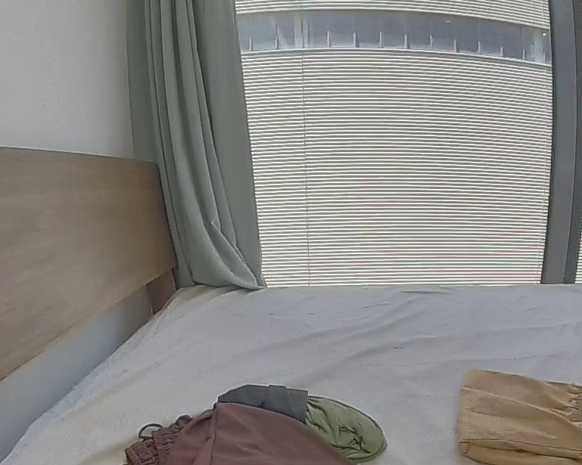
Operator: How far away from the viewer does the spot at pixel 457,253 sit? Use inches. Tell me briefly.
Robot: The distance between the lens and the spot at pixel 457,253 is 61.2 inches.
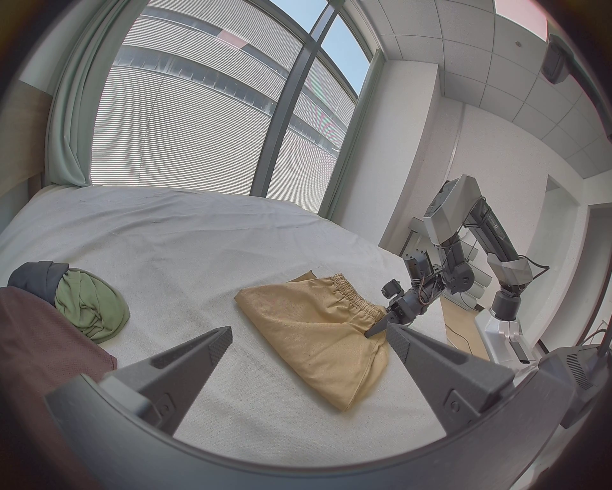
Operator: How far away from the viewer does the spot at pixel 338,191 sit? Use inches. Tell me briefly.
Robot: The distance between the lens and the spot at pixel 338,191 is 80.8 inches.
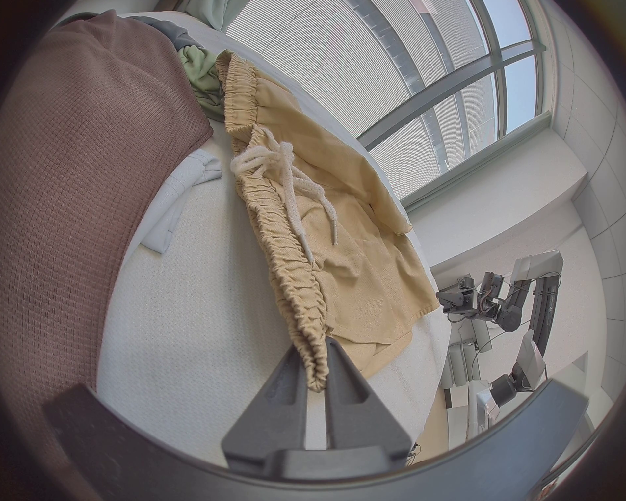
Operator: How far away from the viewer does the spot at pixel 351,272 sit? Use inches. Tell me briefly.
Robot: The distance between the lens and the spot at pixel 351,272 is 5.7 inches.
